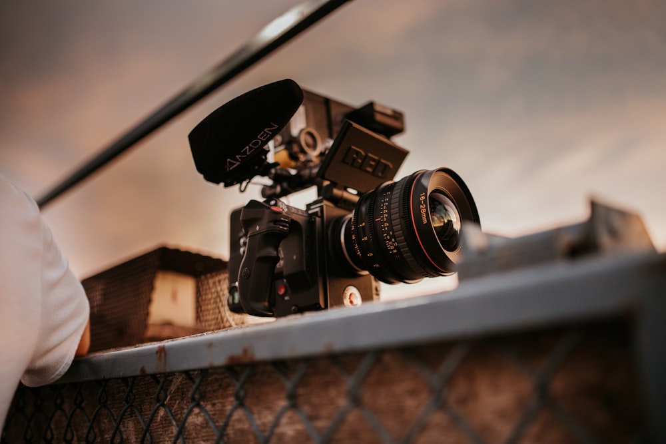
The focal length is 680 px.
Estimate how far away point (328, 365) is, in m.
0.434
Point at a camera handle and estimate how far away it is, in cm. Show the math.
Position in the image: (260, 255)
Edge pixels: (253, 315), (266, 204)
Apparent size = √((266 − 253)² + (315 − 204)²) = 112 px
Actual size ≈ 11.3 cm
Distance from the camera = focal length × actual size / apparent size = 680 × 11.3 / 112 = 68.6 cm
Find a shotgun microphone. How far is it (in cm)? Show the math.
Position in the image: (242, 132)
Edge pixels: (200, 172), (296, 82)
Apparent size = √((296 − 200)² + (172 − 82)²) = 132 px
Actual size ≈ 12.4 cm
Distance from the camera = focal length × actual size / apparent size = 680 × 12.4 / 132 = 63.9 cm
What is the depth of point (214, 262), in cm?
106.0
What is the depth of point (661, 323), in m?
0.348
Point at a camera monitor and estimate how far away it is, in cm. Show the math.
Position in the image: (361, 159)
Edge pixels: (322, 162), (406, 156)
Apparent size = √((406 − 322)² + (162 − 156)²) = 84 px
Actual size ≈ 10.7 cm
Distance from the camera = focal length × actual size / apparent size = 680 × 10.7 / 84 = 86.6 cm
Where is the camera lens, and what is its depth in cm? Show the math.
Position in the image: (408, 227)
Edge pixels: (339, 261), (471, 196)
Apparent size = √((471 − 339)² + (261 − 196)²) = 147 px
Actual size ≈ 15.8 cm
Distance from the camera = focal length × actual size / apparent size = 680 × 15.8 / 147 = 73.1 cm
